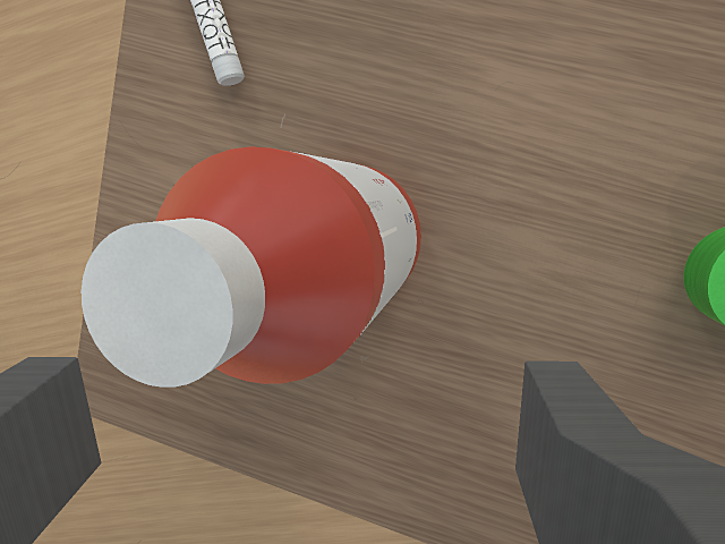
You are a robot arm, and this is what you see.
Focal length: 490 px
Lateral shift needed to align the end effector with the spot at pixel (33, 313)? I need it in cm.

left: 17.4 cm

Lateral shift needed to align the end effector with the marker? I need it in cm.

left: 6.0 cm

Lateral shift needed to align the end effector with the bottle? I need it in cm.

left: 1.0 cm

